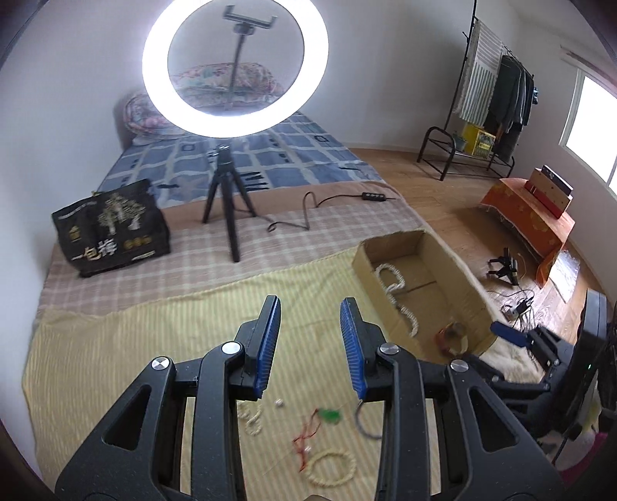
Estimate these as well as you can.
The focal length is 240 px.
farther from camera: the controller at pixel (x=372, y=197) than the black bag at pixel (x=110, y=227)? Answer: Yes.
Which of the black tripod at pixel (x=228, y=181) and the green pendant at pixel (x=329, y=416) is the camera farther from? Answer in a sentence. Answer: The black tripod is deeper.
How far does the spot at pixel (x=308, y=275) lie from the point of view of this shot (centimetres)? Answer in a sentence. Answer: It's roughly 39.5 centimetres from the lens.
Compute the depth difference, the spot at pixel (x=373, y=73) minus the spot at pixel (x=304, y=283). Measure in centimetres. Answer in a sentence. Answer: That's about 98.0 centimetres.
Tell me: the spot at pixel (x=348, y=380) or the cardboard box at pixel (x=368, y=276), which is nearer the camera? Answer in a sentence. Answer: The spot at pixel (x=348, y=380) is the nearer one.
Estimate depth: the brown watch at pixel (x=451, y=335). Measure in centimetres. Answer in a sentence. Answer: I'd estimate 31.3 centimetres.
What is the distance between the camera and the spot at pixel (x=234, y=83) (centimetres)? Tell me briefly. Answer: Roughly 26.2 centimetres from the viewpoint.
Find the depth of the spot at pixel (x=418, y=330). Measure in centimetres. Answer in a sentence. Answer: It's roughly 33.2 centimetres from the lens.
